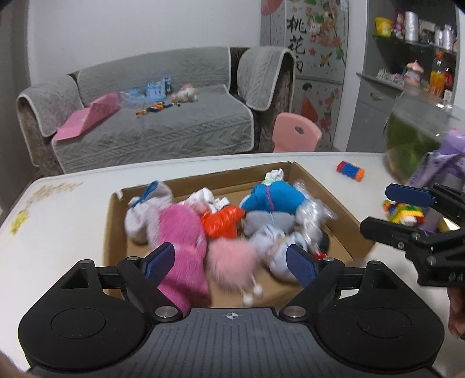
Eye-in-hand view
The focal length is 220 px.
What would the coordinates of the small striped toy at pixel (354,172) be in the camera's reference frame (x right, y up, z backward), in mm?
284, 62, -450

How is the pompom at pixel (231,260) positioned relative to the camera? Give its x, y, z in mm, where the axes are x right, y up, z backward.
-1, -68, -235

